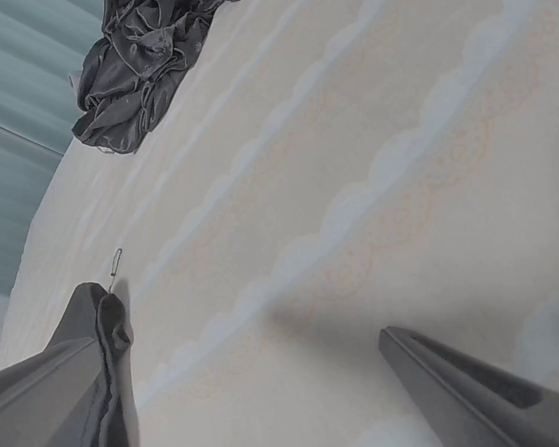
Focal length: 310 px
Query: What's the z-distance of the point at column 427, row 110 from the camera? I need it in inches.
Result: Somewhere near 4.2 inches.
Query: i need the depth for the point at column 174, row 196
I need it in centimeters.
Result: That's 22.4 centimeters.
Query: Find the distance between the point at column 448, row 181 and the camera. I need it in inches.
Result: Approximately 3.8 inches.
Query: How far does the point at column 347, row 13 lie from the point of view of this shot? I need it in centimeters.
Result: The depth is 15.4 centimeters.
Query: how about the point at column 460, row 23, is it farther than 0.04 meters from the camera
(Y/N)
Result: Y
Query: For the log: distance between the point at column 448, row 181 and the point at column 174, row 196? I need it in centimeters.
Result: approx 18.6 centimeters
